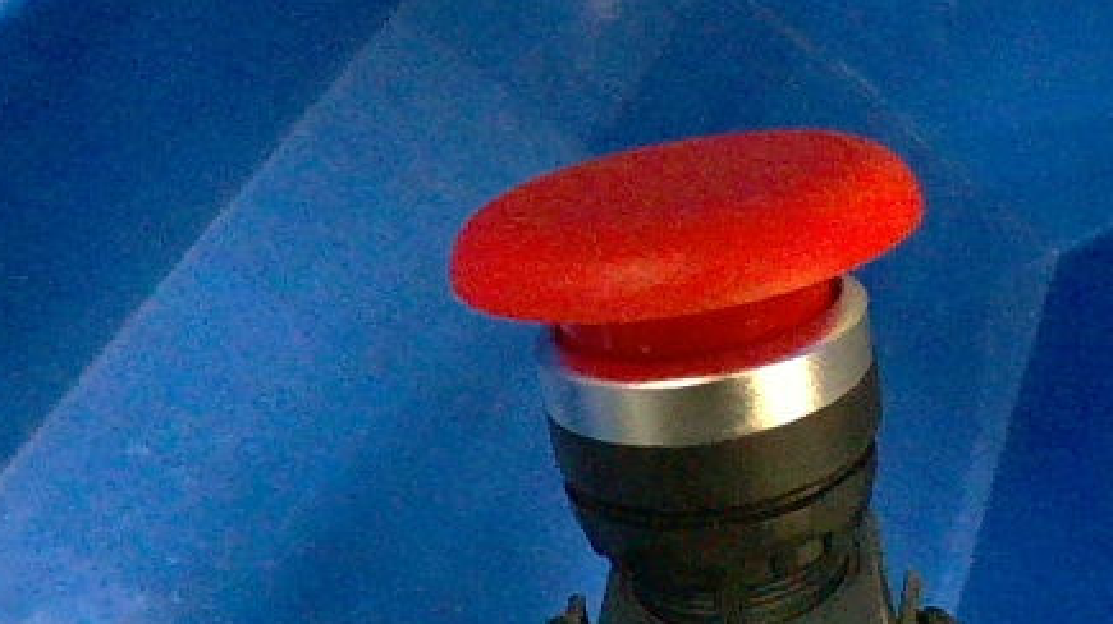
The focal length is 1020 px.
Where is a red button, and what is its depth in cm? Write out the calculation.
Position in the image: (704, 343)
Opposite edges: (450, 280), (919, 213)
Size in pixels = sqrt((919 - 450)^2 + (280 - 213)^2) = 474 px
Physical size ≈ 3.8 cm
Distance from the camera = focal length * physical size / size in pixels = 1020 * 3.8 / 474 = 8.2 cm
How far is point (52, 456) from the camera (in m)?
0.283
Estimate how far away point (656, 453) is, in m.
0.081
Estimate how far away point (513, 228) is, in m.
0.083
